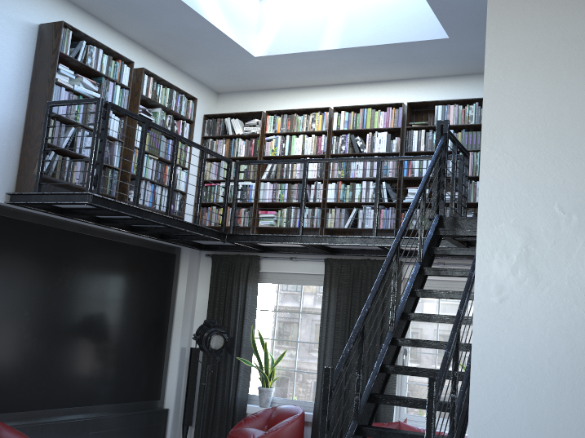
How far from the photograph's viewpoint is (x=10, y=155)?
6.52 m

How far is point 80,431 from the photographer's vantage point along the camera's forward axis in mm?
7413

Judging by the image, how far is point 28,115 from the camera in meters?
6.65

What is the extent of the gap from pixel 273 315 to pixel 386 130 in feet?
8.56

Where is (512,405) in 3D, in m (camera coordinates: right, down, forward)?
(0.91, 0.77, 2.95)

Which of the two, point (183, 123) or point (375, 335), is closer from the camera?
point (375, 335)

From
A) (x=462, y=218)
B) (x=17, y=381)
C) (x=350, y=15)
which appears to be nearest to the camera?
(x=462, y=218)

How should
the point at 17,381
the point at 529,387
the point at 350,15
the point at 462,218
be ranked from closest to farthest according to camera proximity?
the point at 529,387
the point at 462,218
the point at 17,381
the point at 350,15

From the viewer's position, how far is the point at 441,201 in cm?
586

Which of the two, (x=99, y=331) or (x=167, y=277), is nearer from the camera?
(x=99, y=331)

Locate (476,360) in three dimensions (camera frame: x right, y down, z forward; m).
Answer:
(0.78, 0.60, 3.05)

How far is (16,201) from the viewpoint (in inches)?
254

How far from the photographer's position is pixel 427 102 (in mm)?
7985

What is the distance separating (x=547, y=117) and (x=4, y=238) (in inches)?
203

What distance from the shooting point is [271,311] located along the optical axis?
8831mm

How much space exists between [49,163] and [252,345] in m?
3.20

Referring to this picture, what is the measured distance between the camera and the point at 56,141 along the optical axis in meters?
6.67

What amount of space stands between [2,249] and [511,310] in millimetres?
5036

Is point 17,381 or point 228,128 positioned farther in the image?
point 228,128

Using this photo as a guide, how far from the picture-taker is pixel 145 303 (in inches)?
333

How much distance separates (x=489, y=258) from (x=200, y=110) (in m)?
6.63

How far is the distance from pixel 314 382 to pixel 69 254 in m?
3.14

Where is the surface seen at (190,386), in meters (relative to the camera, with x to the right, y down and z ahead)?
(-1.22, 2.01, 8.72)
